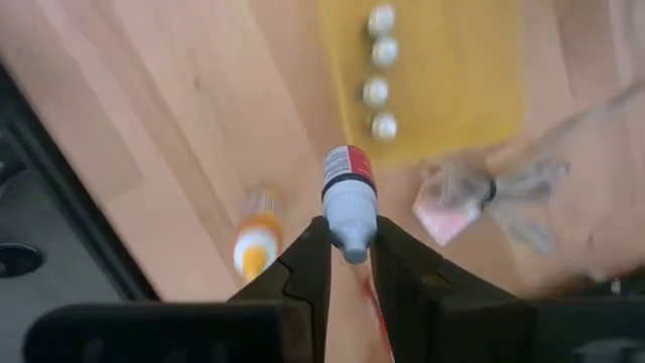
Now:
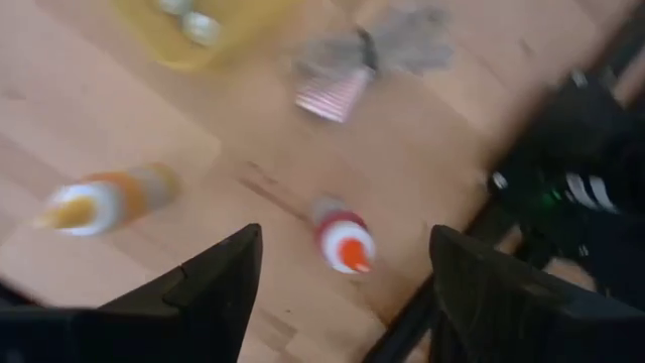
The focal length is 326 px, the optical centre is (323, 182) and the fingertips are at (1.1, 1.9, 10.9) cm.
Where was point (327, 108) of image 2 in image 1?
[435, 228]
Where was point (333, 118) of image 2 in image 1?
[435, 240]
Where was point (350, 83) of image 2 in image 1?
[461, 217]
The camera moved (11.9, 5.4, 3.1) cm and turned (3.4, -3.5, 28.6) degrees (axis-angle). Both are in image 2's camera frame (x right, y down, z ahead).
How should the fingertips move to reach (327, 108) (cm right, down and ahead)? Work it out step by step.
Same point in image 1: (435, 228)
Lens distortion: small
With the camera's turn undone = (435, 228) rotated by (-3.4, 3.5, -28.6) degrees = (471, 182)
Disparity in x = 471 - 327 = 144 px
Pixels from centre = 471 - 323 = 148 px
Depth = (focal length · move right - pixels from centre · move ahead) / disparity = (326 · 11.9 - 148 · 3.1) / 144 = (3879.4 - 458.8) / 144 = 3420.6 / 144 = 23.8 cm
Right of the camera = (x - centre x) · depth / focal length = (327 - 323) · 23.8 / 326 = 0.3 cm
Down from the camera = (y - centre y) · depth / focal length = (108 - 182) · 23.8 / 326 = -5.4 cm
From the fingertips = (right, down, depth) - fingertips = (0.3, -5.4, 23.8) - (1.1, 1.9, 10.9) = (-0.8, -7.3, 12.9) cm
Is that point where the fingertips would close? no
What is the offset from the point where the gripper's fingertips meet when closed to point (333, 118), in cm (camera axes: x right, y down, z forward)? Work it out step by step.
Same point in image 1: (435, 240)
Lens distortion: small
With the camera's turn undone = (435, 240) rotated by (-3.4, 3.5, -28.6) degrees = (477, 193)
Disparity in x = 477 - 333 = 144 px
Pixels from centre = 477 - 323 = 154 px
Depth = (focal length · move right - pixels from centre · move ahead) / disparity = (326 · 11.9 - 154 · 3.1) / 144 = (3879.4 - 477.4) / 144 = 3402 / 144 = 23.6 cm
Right of the camera = (x - centre x) · depth / focal length = (333 - 323) · 23.6 / 326 = 0.7 cm
Down from the camera = (y - centre y) · depth / focal length = (118 - 182) · 23.6 / 326 = -4.6 cm
From the fingertips = (right, down, depth) - fingertips = (0.7, -4.6, 23.6) - (1.1, 1.9, 10.9) = (-0.4, -6.5, 12.7) cm
Is that point where the fingertips would close? no
